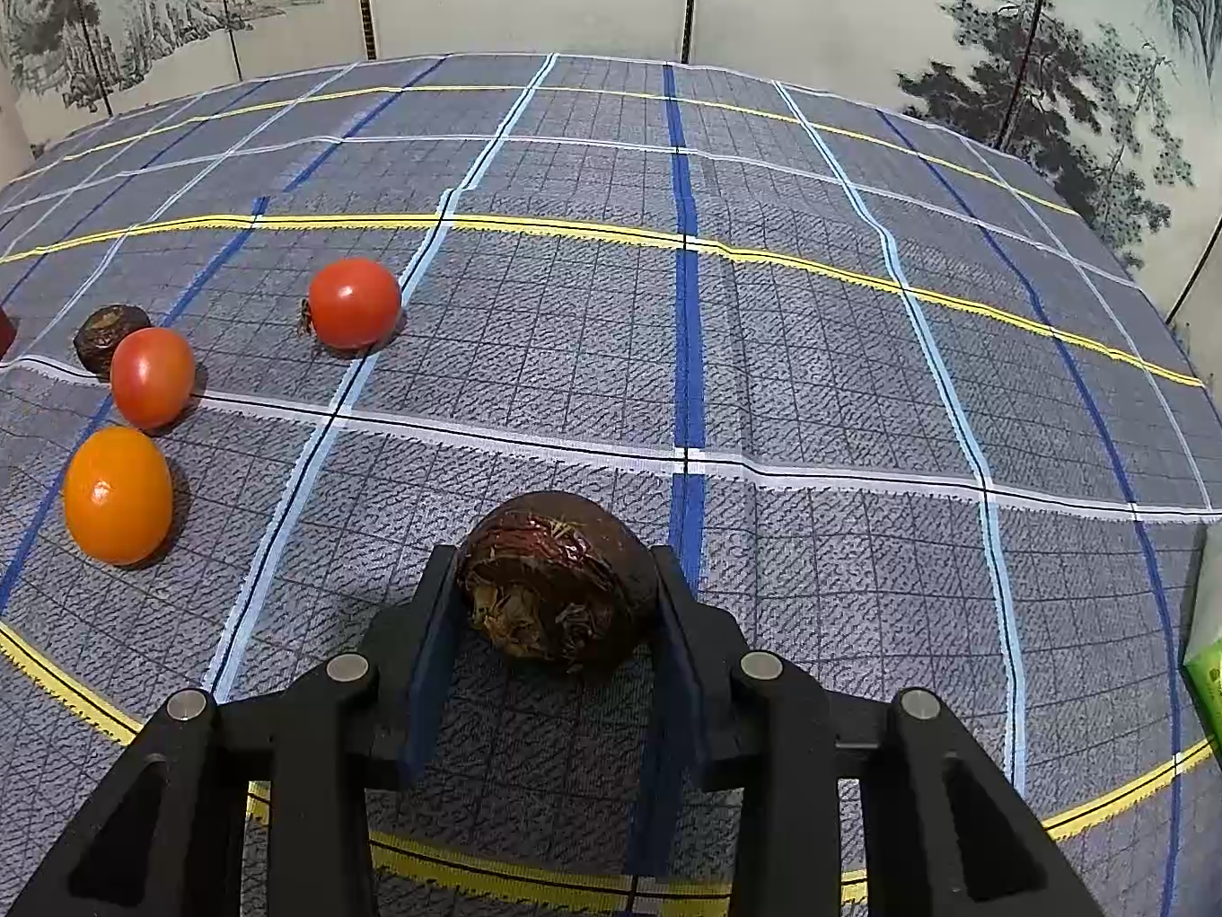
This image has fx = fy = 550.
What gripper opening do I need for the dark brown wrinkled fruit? 37 mm
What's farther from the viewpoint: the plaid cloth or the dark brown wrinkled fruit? the plaid cloth
